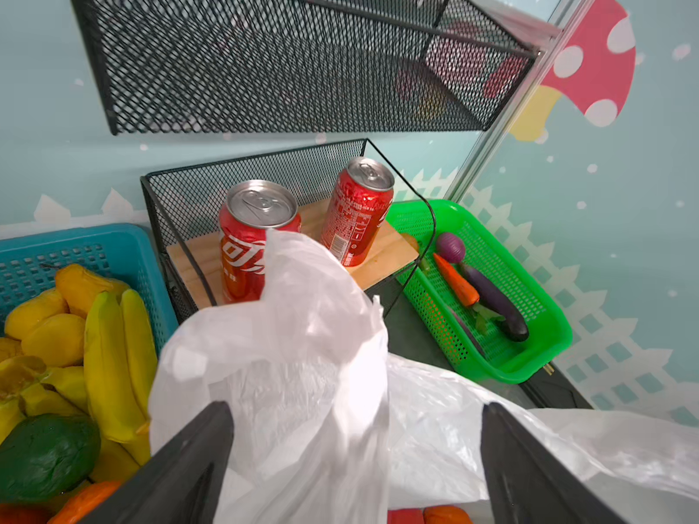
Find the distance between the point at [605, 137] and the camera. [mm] Roughly 502 mm from the viewpoint.
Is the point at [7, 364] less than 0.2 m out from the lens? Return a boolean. false
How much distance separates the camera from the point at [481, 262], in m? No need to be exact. I'd estimate 0.67 m.
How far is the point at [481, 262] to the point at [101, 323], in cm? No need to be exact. Estimated: 67 cm.
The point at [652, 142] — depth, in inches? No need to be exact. Maybe 18 in.
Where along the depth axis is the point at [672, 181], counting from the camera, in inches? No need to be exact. Looks like 18 in.
